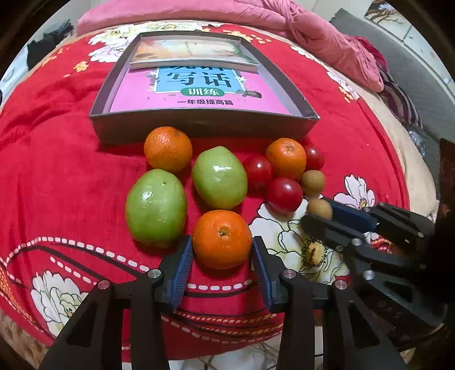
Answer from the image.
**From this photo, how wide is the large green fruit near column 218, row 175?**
Roughly 37mm.

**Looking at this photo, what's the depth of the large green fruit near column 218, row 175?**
Roughly 119mm.

